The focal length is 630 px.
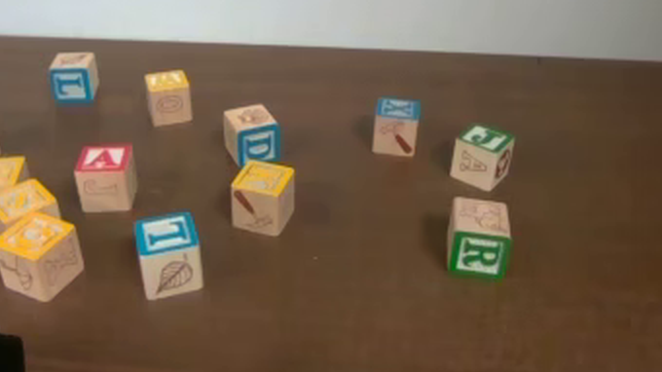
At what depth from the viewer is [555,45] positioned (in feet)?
2.00

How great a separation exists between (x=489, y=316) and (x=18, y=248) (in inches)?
9.61

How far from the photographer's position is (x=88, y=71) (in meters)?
0.49

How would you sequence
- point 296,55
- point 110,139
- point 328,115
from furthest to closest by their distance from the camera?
1. point 296,55
2. point 328,115
3. point 110,139

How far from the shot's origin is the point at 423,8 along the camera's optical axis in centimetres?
59.0

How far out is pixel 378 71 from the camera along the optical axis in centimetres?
57.5

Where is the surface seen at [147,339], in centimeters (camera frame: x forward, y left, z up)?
(31.5, 9.0, -7.5)

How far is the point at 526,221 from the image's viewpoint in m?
0.40

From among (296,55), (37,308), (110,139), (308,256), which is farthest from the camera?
(296,55)

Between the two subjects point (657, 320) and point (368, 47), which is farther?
point (368, 47)

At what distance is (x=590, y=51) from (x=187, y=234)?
45.9 centimetres

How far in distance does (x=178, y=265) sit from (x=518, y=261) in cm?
19.2

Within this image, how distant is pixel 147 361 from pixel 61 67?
28.3 cm

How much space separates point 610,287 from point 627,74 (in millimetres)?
308

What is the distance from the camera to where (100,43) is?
60.9 centimetres

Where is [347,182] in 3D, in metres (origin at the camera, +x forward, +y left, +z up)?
(0.430, -0.011, 0.003)

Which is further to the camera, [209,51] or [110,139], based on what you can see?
[209,51]

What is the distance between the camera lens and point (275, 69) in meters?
0.57

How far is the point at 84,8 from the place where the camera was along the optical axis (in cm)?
59.7

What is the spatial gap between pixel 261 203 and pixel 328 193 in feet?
0.20

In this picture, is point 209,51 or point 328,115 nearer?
point 328,115

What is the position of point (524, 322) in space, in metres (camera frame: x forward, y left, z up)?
(0.336, -0.099, -0.069)

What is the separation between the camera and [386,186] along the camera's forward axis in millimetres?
430
